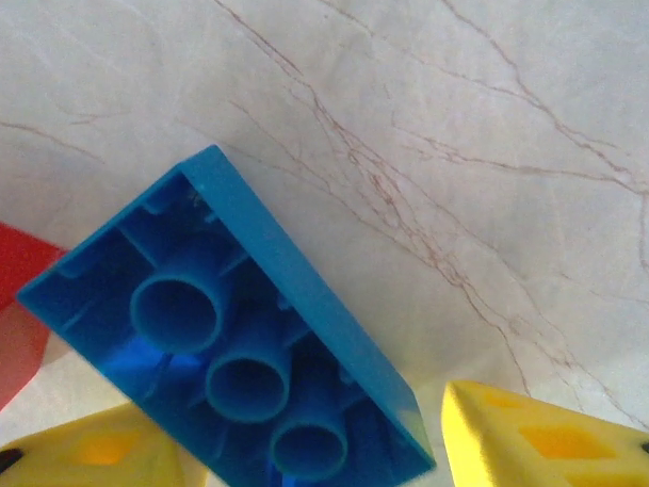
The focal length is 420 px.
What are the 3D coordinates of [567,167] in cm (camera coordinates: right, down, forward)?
(4.4, -1.4, 7.6)

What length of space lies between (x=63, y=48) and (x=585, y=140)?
9.0 centimetres

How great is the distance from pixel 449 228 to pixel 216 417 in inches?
2.12

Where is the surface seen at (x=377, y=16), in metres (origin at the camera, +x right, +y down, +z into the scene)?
(0.008, -0.036, 0.066)

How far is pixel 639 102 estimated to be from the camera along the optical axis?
72 millimetres

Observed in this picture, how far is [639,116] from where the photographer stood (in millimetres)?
73

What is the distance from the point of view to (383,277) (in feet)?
0.272

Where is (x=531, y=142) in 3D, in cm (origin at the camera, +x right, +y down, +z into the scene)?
(3.7, -1.8, 7.4)

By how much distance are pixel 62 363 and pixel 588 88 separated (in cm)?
11.5

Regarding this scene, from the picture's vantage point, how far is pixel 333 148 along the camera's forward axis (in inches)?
2.90

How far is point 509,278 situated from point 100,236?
0.073m

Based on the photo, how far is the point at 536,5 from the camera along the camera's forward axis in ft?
0.217

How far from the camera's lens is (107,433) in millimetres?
70

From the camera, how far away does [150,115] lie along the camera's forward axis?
0.233ft

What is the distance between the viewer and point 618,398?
3.73 inches

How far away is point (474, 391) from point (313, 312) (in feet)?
0.131

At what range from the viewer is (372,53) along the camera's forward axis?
68 millimetres

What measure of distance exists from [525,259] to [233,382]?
0.059m
